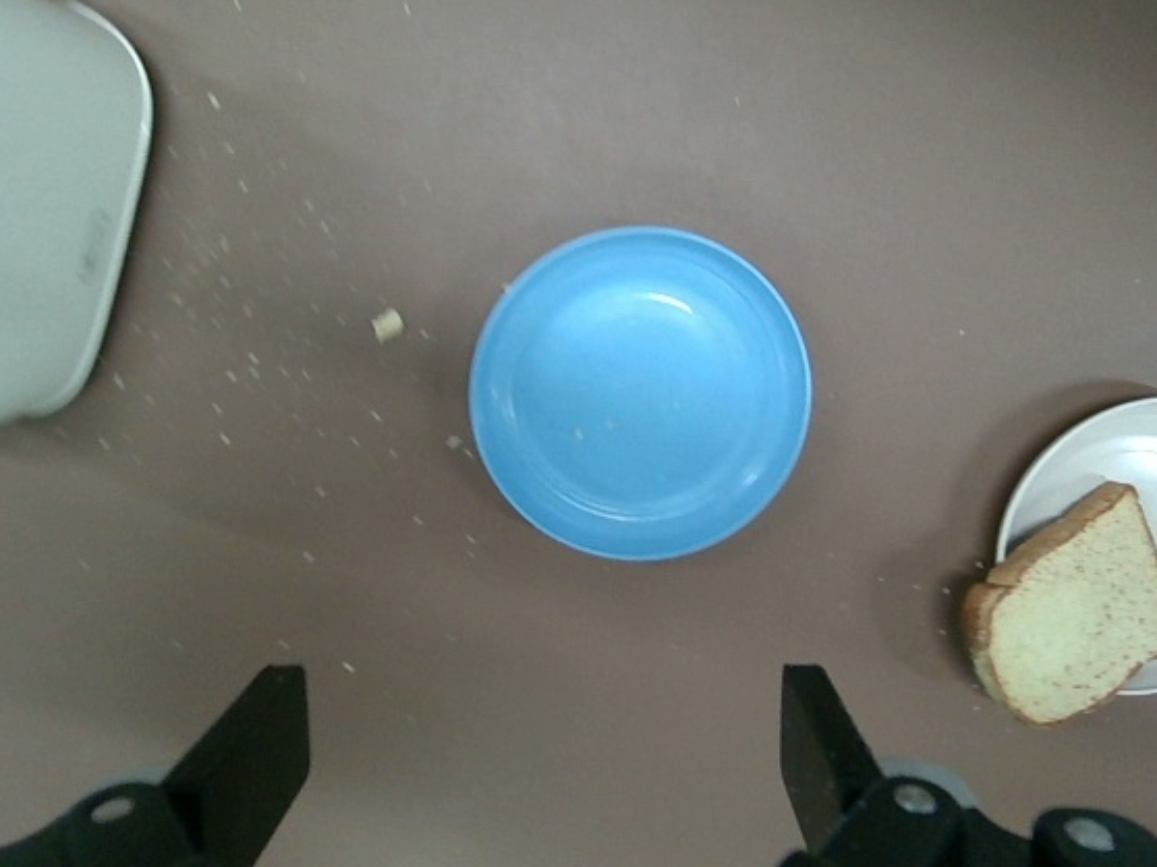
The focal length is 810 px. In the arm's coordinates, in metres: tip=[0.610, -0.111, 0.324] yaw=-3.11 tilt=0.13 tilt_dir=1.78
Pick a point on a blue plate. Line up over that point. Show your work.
Blue plate: at (641, 390)
Spot straight below the gripper: (567, 367)
Gap right in the picture ~ 0.044 m
Gap up in the picture ~ -0.015 m
Picture right, in the arm's axes = (cos(yaw), sin(yaw)) = (cos(-3.11), sin(-3.11)) = (-1.000, -0.032)
Picture up, in the arm's axes = (-sin(yaw), cos(yaw)) = (0.032, -1.000)
Move = gap right * picture right + gap up * picture up = 0.044 * (-1.000, -0.032) + (-0.015) * (0.032, -1.000) = (-0.044, 0.014) m
Goal = tip + move = (0.610, -0.111) + (-0.044, 0.014) = (0.566, -0.097) m
Length of the move = sqrt((-0.044)**2 + 0.014**2) = 0.046 m
Lined up already (within 0.02 m)? 0.046 >= 0.02, so no
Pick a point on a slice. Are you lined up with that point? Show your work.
Slice: at (1081, 610)
Spot straight below the gripper: (567, 367)
Gap right in the picture ~ 0.306 m
Gap up in the picture ~ -0.151 m
Picture right, in the arm's axes = (cos(yaw), sin(yaw)) = (cos(-3.11), sin(-3.11)) = (-1.000, -0.032)
Picture up, in the arm's axes = (-sin(yaw), cos(yaw)) = (0.032, -1.000)
Move = gap right * picture right + gap up * picture up = 0.306 * (-1.000, -0.032) + (-0.151) * (0.032, -1.000) = (-0.311, 0.141) m
Goal = tip + move = (0.610, -0.111) + (-0.311, 0.141) = (0.299, 0.030) m
Length of the move = sqrt((-0.311)**2 + 0.141**2) = 0.341 m
Lined up (within 0.02 m)? 0.341 >= 0.02, so no
